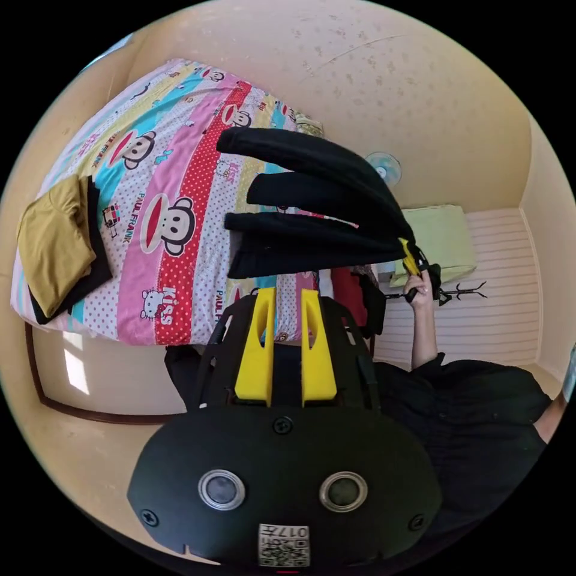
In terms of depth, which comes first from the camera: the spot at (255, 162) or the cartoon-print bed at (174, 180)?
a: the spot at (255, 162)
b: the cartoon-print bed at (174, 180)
b
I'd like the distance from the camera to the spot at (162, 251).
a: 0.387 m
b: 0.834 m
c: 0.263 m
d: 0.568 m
a
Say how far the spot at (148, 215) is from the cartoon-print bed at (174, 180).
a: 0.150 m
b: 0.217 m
a
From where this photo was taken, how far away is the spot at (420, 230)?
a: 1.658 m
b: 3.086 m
a
